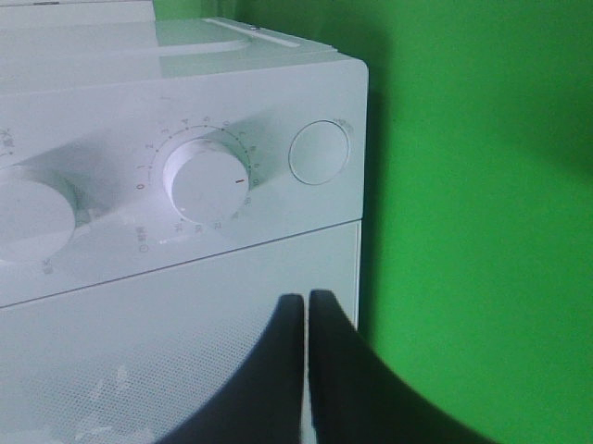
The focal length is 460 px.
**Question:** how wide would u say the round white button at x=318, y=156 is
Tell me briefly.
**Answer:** The round white button at x=318, y=156: about 32 mm.

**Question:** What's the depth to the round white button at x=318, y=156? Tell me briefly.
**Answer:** It's 233 mm away.

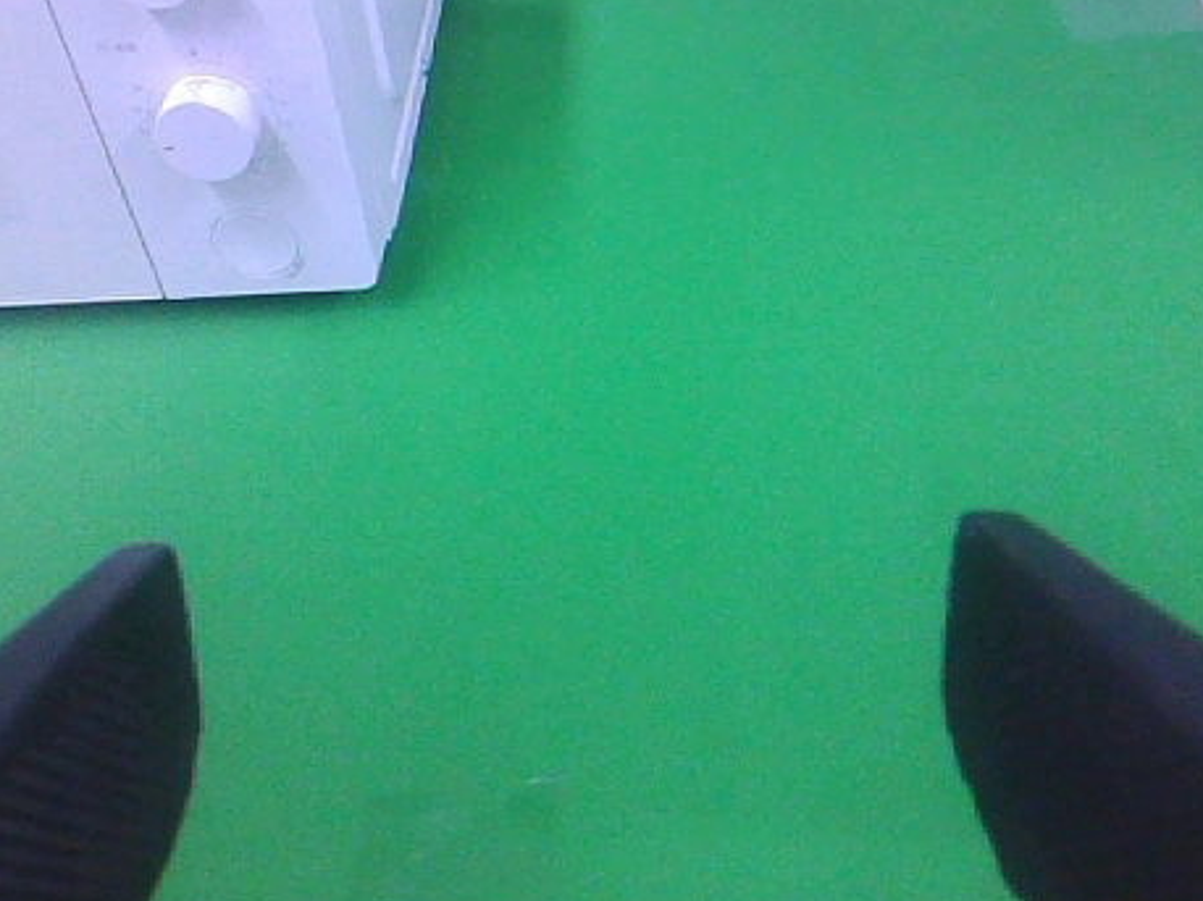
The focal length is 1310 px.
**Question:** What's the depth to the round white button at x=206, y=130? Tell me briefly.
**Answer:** It's 470 mm away.

